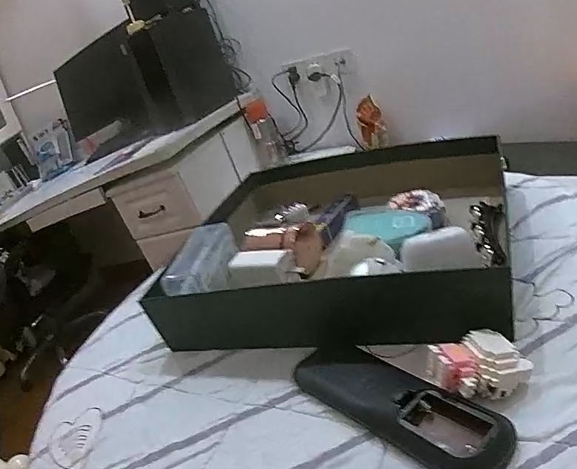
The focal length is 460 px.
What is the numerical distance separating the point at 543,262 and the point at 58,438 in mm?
417

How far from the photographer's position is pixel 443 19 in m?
1.26

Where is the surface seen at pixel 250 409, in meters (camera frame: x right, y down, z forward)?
(-0.027, 0.111, 0.280)

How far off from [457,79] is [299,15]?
1.817ft

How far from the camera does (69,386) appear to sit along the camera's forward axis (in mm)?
388

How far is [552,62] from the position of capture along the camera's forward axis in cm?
116.8

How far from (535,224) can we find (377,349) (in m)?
0.18

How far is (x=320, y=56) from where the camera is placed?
1479mm

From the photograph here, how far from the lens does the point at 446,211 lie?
0.42 metres

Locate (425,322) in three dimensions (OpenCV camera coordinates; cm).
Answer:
(8.4, 5.3, 26.8)

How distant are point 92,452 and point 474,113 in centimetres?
141.0

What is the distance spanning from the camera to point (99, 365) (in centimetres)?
39.8

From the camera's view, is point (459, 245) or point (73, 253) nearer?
point (459, 245)

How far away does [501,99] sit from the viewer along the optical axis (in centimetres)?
130.2

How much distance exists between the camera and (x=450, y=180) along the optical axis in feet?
1.46

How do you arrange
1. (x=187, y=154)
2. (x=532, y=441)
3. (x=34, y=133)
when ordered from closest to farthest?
(x=532, y=441) → (x=187, y=154) → (x=34, y=133)

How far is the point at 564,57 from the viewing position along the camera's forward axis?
1142mm

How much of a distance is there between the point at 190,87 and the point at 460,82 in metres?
0.84

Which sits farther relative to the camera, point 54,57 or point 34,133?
point 34,133

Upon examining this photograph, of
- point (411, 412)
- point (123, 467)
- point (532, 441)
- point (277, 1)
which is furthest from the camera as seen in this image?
point (277, 1)

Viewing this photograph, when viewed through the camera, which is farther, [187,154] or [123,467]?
[187,154]

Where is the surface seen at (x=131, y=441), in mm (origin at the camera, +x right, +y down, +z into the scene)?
(-119, 140, 293)

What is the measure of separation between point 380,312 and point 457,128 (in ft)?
4.27
